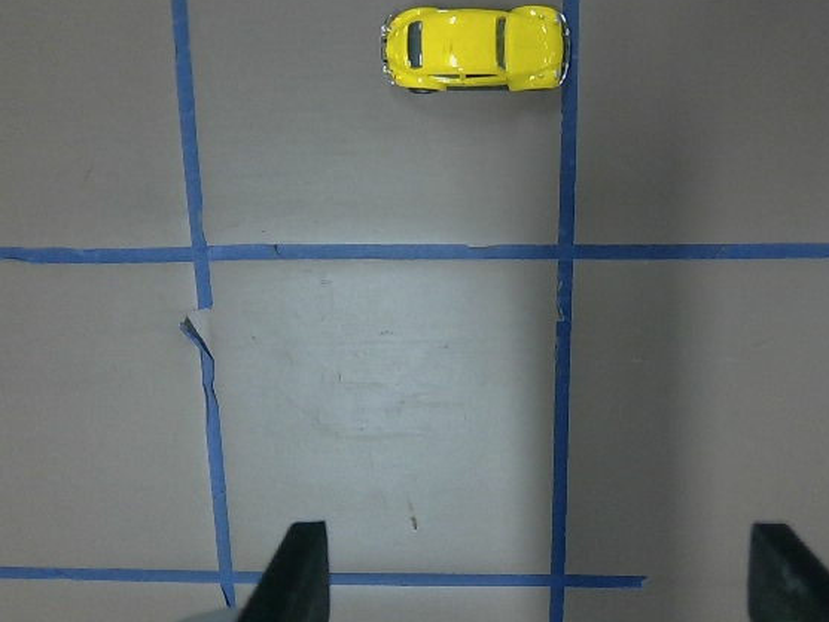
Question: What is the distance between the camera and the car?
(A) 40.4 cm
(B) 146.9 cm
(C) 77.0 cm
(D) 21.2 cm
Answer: (A) 40.4 cm

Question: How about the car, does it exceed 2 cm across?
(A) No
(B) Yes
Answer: (B) Yes

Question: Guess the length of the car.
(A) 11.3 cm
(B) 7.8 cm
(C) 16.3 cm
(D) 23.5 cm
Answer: (A) 11.3 cm

